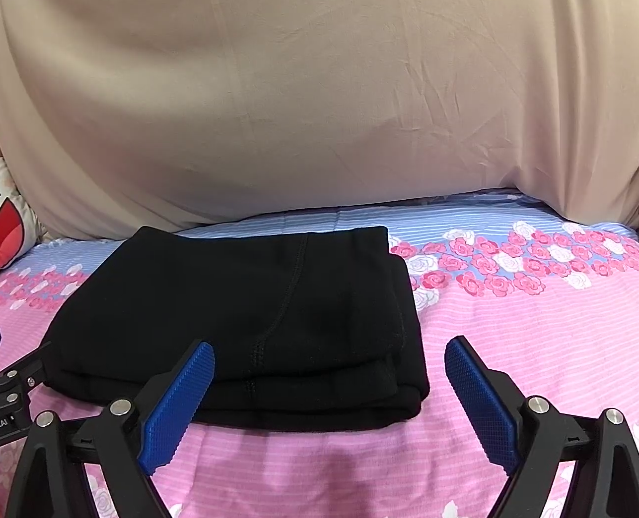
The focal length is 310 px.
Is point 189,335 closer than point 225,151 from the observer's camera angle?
Yes

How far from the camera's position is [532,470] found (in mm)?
42

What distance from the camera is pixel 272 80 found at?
271 mm

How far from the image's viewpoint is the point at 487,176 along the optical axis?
373 millimetres

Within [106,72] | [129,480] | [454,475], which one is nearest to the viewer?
[129,480]

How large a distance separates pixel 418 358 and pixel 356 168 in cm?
25.1

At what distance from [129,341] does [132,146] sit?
271 mm

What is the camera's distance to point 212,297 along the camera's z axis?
21.2 centimetres

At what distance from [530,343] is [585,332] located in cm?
6.7

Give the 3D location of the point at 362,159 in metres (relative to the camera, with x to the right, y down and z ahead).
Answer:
(0.049, -0.115, 0.341)

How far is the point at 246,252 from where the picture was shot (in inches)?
10.21

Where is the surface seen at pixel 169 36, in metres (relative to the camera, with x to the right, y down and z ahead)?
(-0.165, -0.241, 0.239)

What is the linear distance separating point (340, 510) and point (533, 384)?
0.500 ft

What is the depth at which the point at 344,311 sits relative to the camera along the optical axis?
0.597 ft

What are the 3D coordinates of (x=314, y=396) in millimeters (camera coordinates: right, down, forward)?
(-3, 73, 152)

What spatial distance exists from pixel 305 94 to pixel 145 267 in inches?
9.02

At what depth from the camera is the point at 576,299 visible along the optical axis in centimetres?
23.1

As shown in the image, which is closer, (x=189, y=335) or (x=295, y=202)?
(x=189, y=335)

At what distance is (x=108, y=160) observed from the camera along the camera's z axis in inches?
13.86

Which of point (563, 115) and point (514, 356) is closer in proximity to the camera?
point (514, 356)

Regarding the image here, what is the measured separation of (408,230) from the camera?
0.385 metres

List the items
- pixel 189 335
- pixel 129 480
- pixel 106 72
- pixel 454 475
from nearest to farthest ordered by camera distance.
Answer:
pixel 129 480, pixel 454 475, pixel 189 335, pixel 106 72

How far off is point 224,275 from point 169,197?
0.243 metres
